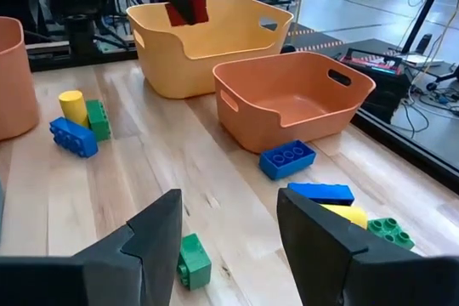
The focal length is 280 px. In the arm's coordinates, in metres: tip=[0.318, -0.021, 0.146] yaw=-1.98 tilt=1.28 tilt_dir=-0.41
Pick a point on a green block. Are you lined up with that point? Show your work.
Green block: at (194, 258)
Spot straight below the gripper: below the picture
Gap right in the picture: about -0.017 m
Gap up in the picture: about 0.052 m
Picture right, in the arm's axes = (cos(yaw), sin(yaw)) = (cos(-1.98), sin(-1.98)) = (-0.398, -0.917)
Picture up, in the arm's axes = (-sin(yaw), cos(yaw)) = (0.917, -0.398)
Move = gap right * picture right + gap up * picture up = -0.017 * (-0.398, -0.917) + 0.052 * (0.917, -0.398) = (0.054, -0.005) m
Target = tip + move = (0.318, -0.021) + (0.054, -0.005) = (0.372, -0.026) m
Distance to move = sqrt(0.054^2 + (-0.005)^2) = 0.054 m
Lined up (within 0.02 m)? 0.054 >= 0.02, so no
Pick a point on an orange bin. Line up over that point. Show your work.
Orange bin: at (291, 98)
Spot straight below the gripper: below the picture
Gap right in the picture: about 0.147 m
Gap up in the picture: about 0.375 m
Picture right, in the arm's axes = (cos(yaw), sin(yaw)) = (cos(-1.98), sin(-1.98)) = (-0.398, -0.917)
Picture up, in the arm's axes = (-sin(yaw), cos(yaw)) = (0.917, -0.398)
Move = gap right * picture right + gap up * picture up = 0.147 * (-0.398, -0.917) + 0.375 * (0.917, -0.398) = (0.285, -0.284) m
Target = tip + move = (0.318, -0.021) + (0.285, -0.284) = (0.603, -0.305) m
Distance to move = sqrt(0.285^2 + (-0.284)^2) = 0.402 m
Lined up before moving (within 0.02 m)? 0.402 >= 0.02, so no
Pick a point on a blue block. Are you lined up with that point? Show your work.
Blue block: at (287, 159)
Spot straight below the gripper: below the picture
Gap right in the picture: about 0.094 m
Gap up in the picture: about 0.191 m
Picture right, in the arm's axes = (cos(yaw), sin(yaw)) = (cos(-1.98), sin(-1.98)) = (-0.398, -0.917)
Picture up, in the arm's axes = (-sin(yaw), cos(yaw)) = (0.917, -0.398)
Move = gap right * picture right + gap up * picture up = 0.094 * (-0.398, -0.917) + 0.191 * (0.917, -0.398) = (0.138, -0.162) m
Target = tip + move = (0.318, -0.021) + (0.138, -0.162) = (0.456, -0.183) m
Distance to move = sqrt(0.138^2 + (-0.162)^2) = 0.213 m
Lined up (within 0.02 m)? 0.213 >= 0.02, so no
